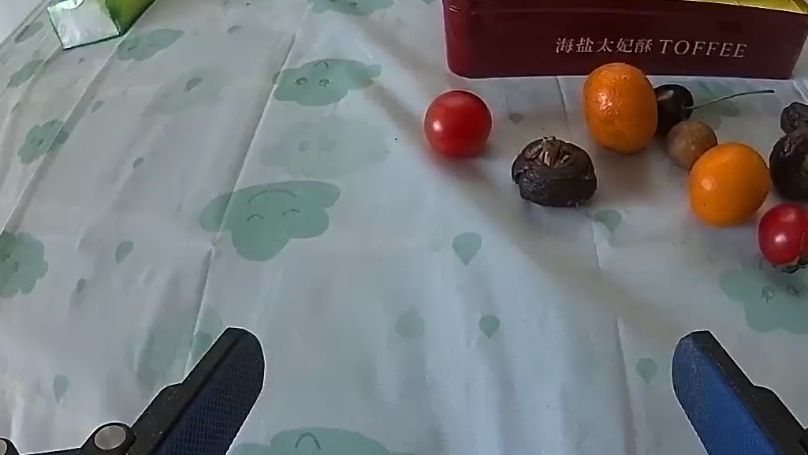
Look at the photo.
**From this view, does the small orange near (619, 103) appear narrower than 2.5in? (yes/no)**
yes

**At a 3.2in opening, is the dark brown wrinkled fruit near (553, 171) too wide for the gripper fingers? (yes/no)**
no

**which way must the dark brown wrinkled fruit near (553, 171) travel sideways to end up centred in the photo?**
left

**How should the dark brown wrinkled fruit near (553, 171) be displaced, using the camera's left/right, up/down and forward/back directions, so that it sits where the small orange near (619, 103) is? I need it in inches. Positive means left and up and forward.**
(-1.2, 1.2, 0.1)

